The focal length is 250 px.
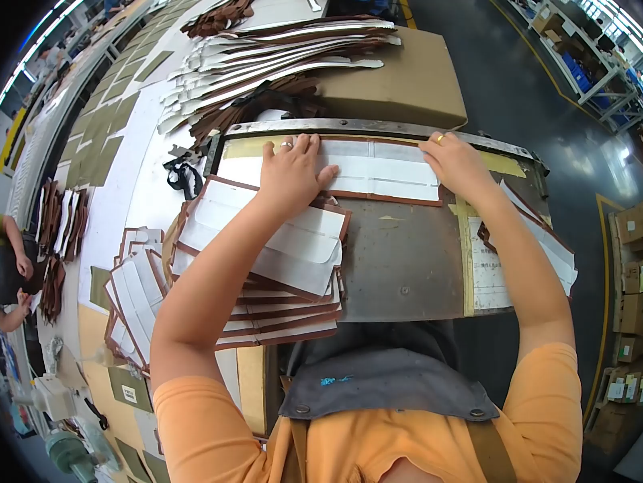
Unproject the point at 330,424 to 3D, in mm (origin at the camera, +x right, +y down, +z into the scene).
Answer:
(4, 163, 177)

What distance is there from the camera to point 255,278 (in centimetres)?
31.1

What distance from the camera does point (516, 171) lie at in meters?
0.343

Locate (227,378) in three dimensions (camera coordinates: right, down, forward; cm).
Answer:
(-19.6, 27.2, 41.8)

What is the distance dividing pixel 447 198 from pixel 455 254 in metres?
0.087

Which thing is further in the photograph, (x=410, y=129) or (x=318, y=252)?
(x=410, y=129)

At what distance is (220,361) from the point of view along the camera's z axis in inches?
16.91

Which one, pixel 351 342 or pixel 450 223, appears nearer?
pixel 450 223

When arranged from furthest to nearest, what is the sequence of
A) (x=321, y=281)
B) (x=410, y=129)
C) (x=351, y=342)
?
(x=351, y=342) → (x=410, y=129) → (x=321, y=281)

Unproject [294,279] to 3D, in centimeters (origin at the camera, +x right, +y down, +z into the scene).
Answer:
(-3.4, 4.7, 30.6)

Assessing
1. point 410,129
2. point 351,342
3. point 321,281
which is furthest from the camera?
point 351,342

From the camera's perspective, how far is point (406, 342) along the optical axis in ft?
1.480

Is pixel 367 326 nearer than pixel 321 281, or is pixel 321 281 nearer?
pixel 321 281

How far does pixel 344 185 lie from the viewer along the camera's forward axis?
0.345m

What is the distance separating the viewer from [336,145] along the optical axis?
361 mm

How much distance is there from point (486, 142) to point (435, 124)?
0.246 meters

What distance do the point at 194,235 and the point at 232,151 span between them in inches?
6.21

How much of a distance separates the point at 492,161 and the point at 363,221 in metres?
0.270

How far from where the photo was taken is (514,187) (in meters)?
0.339

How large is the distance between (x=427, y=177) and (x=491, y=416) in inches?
12.98

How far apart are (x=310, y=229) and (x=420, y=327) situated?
1.095 feet

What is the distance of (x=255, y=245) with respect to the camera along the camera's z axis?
10.27 inches

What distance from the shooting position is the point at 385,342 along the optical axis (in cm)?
45.7
